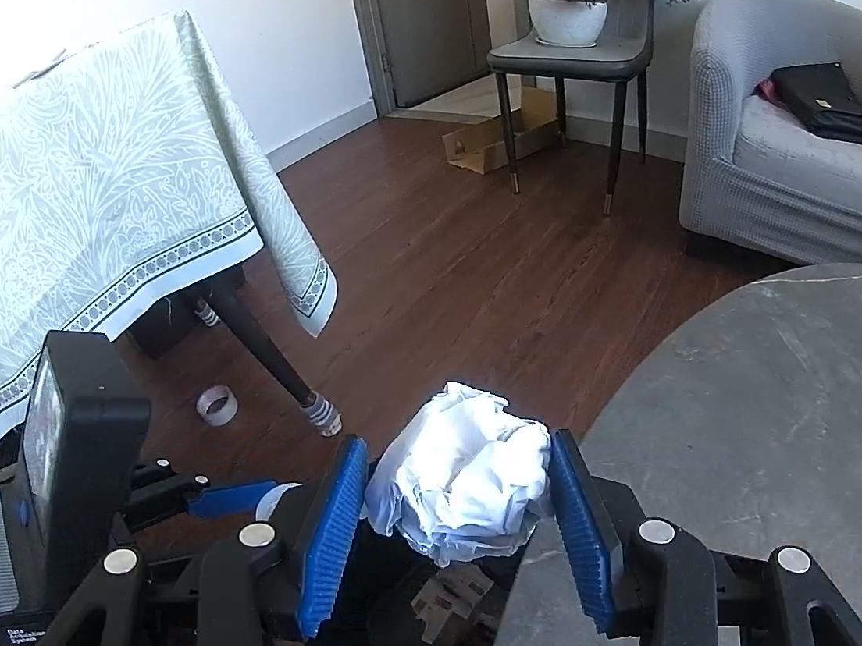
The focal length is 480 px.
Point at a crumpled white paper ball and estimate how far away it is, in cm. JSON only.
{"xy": [464, 480], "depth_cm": 9.9}
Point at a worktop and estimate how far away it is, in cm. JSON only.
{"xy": [808, 415], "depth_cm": 17.3}
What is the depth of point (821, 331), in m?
0.207
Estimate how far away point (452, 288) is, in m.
1.113
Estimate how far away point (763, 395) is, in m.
0.187
